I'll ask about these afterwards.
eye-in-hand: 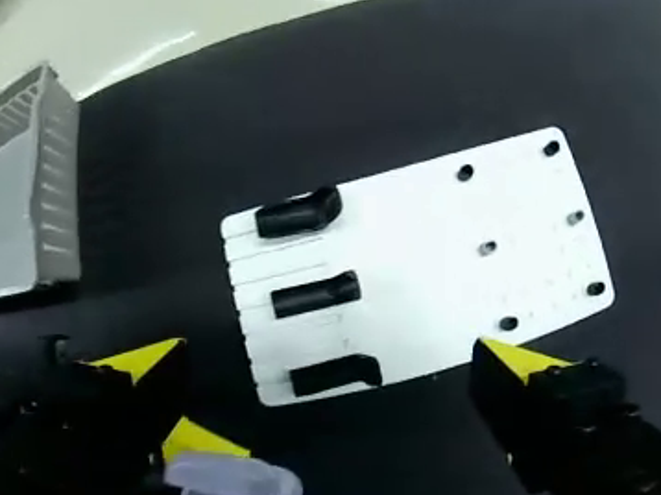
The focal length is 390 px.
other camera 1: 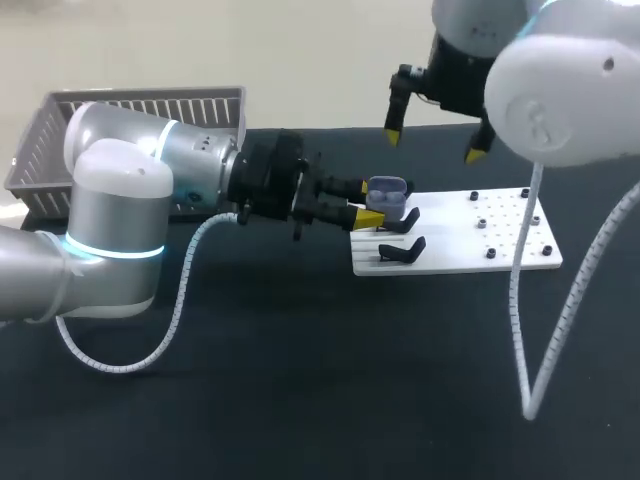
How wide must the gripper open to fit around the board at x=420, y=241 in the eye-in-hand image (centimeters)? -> 15.9 centimeters
